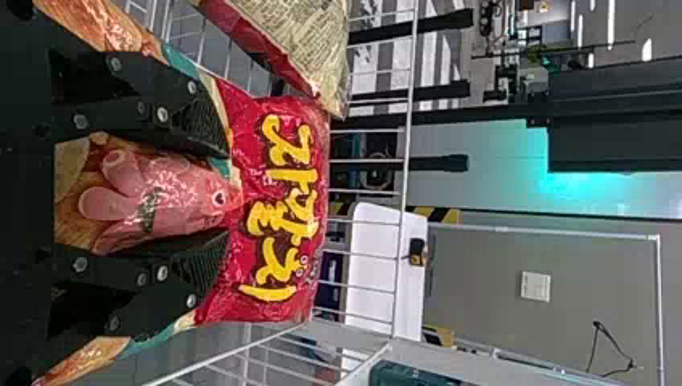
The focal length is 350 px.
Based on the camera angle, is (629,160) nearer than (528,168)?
Yes

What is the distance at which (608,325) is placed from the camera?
1.485 meters

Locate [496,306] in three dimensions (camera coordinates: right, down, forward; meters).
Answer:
(0.734, 0.563, 1.702)

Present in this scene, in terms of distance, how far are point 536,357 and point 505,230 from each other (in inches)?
24.67

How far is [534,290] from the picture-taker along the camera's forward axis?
163.5cm

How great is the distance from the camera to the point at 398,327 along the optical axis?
96.5cm

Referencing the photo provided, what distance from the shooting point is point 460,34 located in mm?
5579

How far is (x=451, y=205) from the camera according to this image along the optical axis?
186.7cm

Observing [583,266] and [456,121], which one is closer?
[456,121]

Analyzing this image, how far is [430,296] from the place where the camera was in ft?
6.091

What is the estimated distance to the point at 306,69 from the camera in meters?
0.258

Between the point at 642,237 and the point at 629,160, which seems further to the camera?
the point at 642,237

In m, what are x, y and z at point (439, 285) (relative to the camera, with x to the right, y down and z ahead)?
(0.495, 0.497, 1.842)

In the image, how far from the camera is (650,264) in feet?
4.747

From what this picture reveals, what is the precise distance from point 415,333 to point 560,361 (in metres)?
0.934

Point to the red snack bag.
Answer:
(282, 201)

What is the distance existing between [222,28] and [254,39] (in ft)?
0.064

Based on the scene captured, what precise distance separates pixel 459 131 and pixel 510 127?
0.255 m
